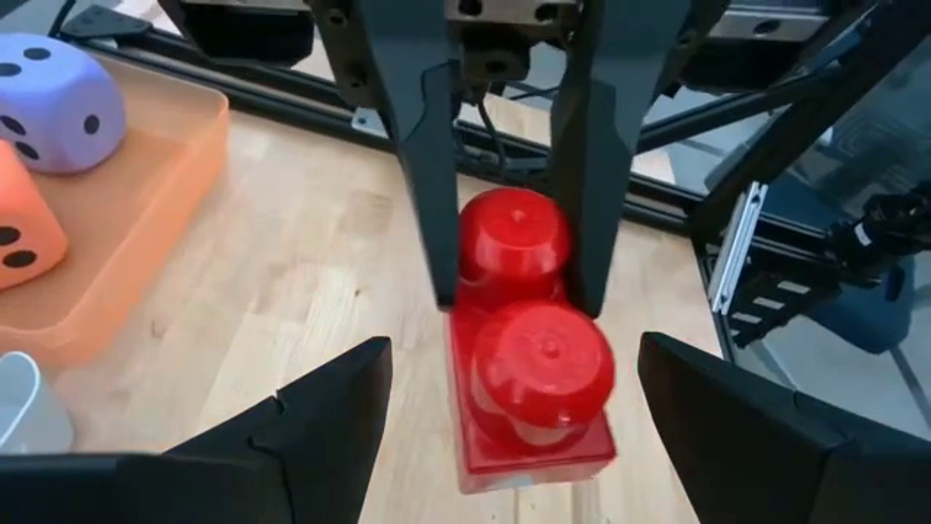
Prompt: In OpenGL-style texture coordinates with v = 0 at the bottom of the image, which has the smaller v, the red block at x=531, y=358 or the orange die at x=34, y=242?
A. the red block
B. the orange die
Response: A

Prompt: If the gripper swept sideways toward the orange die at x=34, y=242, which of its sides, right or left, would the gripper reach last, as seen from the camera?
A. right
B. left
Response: B

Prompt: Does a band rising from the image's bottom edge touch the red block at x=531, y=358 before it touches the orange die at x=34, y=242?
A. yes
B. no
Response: A

